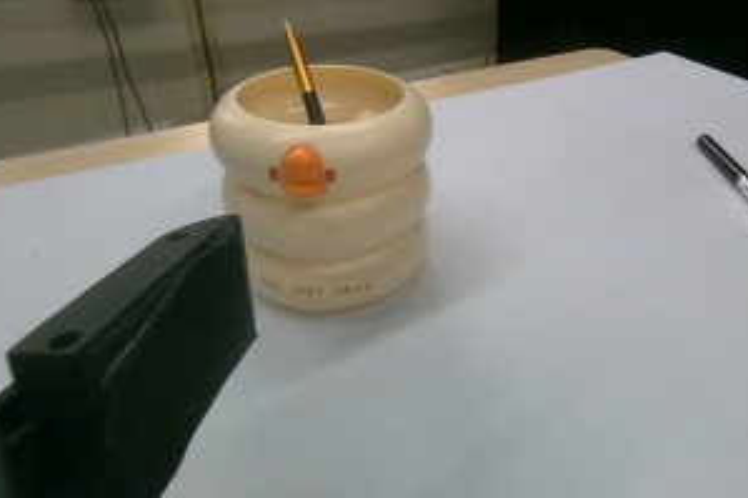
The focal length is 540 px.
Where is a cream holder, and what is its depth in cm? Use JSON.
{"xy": [323, 181], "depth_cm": 22.1}
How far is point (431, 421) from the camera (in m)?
0.221
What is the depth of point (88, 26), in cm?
119.8
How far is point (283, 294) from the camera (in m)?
0.257
